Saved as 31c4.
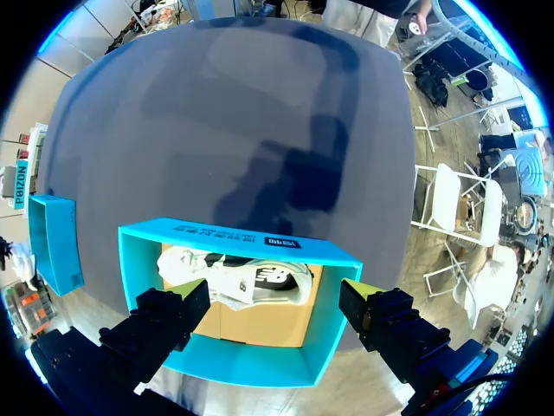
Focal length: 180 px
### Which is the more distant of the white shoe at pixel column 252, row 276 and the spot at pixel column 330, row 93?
The spot at pixel column 330, row 93, I'd say.

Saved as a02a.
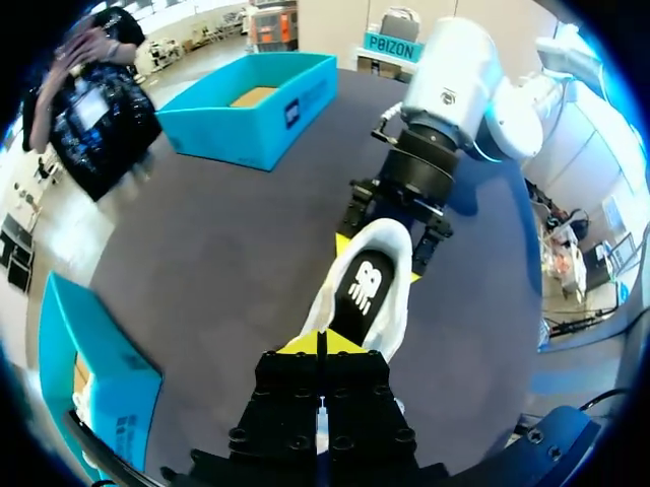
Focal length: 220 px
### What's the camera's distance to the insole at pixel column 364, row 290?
About 9.9 inches from the camera.

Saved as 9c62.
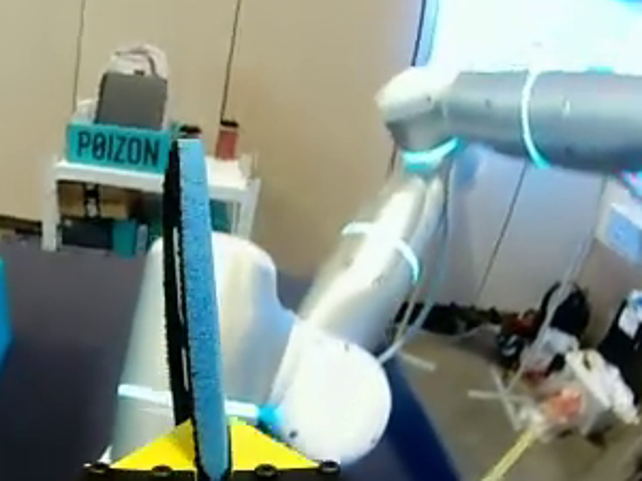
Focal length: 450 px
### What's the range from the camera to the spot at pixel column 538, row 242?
Depth: 95.2 inches.

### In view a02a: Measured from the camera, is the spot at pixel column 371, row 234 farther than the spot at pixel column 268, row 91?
No.

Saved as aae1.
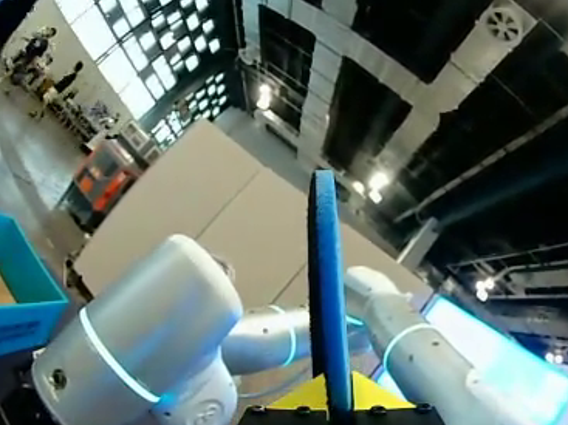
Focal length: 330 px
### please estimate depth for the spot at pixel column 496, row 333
Depth: 56.0 inches.

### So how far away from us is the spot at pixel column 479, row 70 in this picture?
Looks like 178.6 inches.

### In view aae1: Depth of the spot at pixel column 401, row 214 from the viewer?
Around 367.8 inches.

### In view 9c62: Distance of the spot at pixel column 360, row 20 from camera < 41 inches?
No.

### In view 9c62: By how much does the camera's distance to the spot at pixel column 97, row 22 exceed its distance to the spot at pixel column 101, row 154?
Roughly 11.3 inches farther from the camera.

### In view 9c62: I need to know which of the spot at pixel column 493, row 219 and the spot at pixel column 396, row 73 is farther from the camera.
The spot at pixel column 493, row 219 is farther.

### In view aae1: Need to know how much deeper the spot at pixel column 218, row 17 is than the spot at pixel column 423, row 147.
Around 48.5 inches deeper.

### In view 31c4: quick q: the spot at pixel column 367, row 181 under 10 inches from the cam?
No.

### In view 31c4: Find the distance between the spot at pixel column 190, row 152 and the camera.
The depth is 13.5 inches.

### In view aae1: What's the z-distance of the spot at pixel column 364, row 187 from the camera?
381.0 inches from the camera.

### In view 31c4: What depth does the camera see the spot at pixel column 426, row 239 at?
Roughly 48.4 inches from the viewpoint.

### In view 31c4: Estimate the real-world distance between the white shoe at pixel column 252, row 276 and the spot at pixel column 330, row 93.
Just about 16.4 inches.

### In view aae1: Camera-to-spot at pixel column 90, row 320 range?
Roughly 8.2 inches.

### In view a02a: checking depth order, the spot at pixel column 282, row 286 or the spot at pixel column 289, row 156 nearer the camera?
The spot at pixel column 282, row 286 is closest.

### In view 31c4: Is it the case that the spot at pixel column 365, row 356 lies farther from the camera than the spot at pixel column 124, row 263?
Yes.

